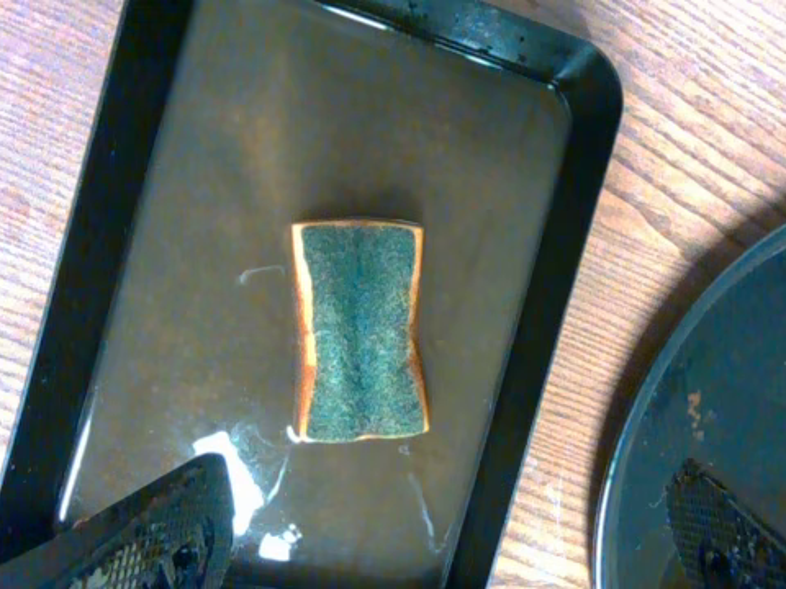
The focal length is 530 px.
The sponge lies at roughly 22.3 cm from the camera.
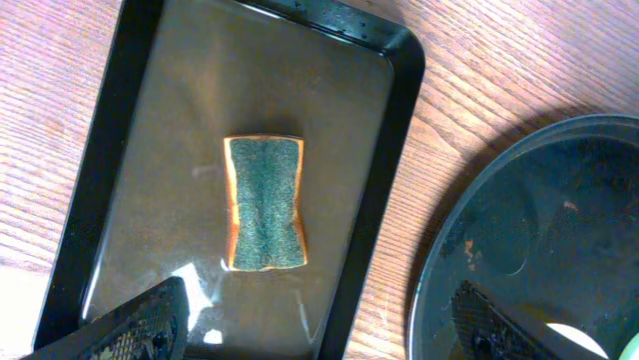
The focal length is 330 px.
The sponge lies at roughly 22.3 cm from the camera.
